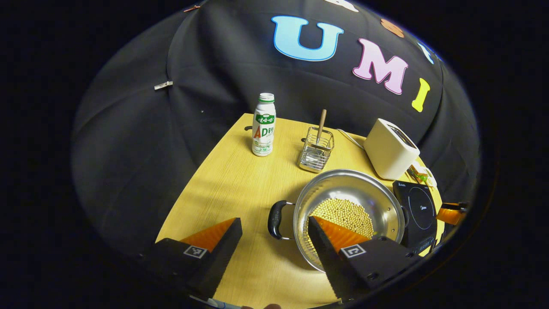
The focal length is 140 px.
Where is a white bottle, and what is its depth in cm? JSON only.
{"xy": [266, 112], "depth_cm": 32.3}
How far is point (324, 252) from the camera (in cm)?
8.5
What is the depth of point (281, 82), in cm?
55.9
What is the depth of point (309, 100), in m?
0.61
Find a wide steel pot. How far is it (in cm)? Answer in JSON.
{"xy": [340, 183], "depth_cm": 30.3}
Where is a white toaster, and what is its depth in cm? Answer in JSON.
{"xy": [391, 149], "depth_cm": 33.4}
